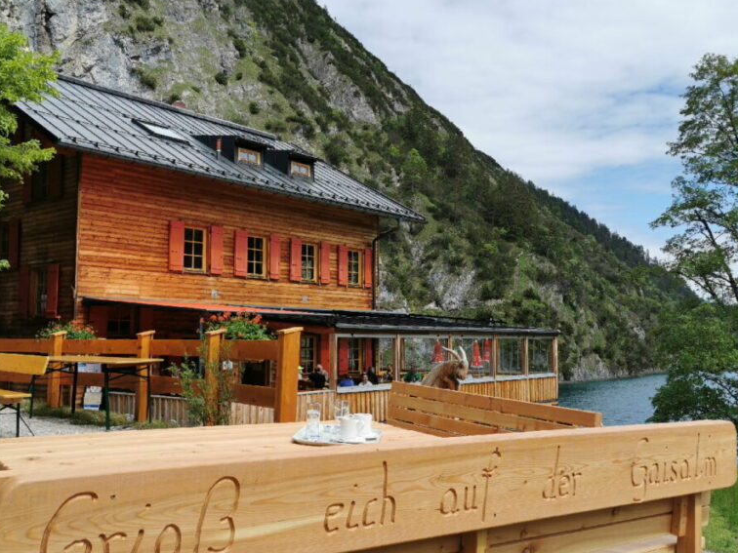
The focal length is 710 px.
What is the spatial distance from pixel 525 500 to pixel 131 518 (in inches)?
48.5

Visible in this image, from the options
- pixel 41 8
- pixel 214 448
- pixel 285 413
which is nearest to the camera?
pixel 214 448

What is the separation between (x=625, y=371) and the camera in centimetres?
7245

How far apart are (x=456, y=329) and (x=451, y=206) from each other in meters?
54.3

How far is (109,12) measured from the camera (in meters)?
57.3

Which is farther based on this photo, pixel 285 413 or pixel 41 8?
pixel 41 8

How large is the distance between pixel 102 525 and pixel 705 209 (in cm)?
2359

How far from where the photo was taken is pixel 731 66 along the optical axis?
2183 cm

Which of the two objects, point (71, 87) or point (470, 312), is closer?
point (71, 87)

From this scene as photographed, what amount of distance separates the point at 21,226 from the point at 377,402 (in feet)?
36.2

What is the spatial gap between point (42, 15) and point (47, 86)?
45722 millimetres

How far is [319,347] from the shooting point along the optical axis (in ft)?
68.3

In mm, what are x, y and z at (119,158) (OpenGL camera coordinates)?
(-6117, 2896, -17152)

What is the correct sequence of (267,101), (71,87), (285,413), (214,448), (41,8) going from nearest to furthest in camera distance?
(214,448)
(285,413)
(71,87)
(41,8)
(267,101)

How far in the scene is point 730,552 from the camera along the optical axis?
6.68 metres

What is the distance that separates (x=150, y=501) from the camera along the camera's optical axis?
155cm

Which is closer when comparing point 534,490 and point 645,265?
point 534,490

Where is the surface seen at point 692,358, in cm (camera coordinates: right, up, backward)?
(885, -225, -2020)

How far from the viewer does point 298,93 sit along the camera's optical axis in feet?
233

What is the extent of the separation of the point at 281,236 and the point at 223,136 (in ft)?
12.2

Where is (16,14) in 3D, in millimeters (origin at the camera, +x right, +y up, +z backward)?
(-26884, 20015, -52749)

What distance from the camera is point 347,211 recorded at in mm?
23986

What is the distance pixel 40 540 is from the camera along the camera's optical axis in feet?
4.67
